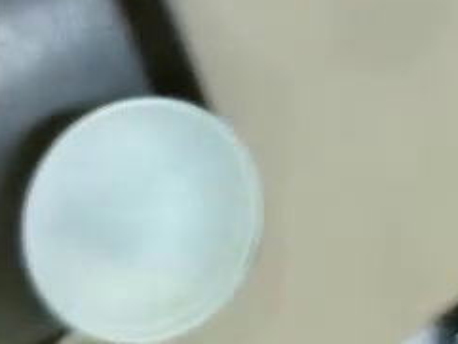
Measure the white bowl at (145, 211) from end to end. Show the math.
True size ~ 12.7 cm
Edge pixels: (142, 99), (142, 343)
Size in pixels = 343 - 99 = 244 px
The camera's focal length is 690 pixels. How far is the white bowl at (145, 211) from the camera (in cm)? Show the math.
Depth = focal length * true size / size in pixels = 690 * 12.7 / 244 = 35.9 cm
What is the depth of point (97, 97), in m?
0.349
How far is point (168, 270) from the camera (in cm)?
35.9
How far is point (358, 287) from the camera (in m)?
0.477
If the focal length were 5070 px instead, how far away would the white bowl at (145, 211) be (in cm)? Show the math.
Depth = focal length * true size / size in pixels = 5070 * 12.7 / 244 = 263.9 cm
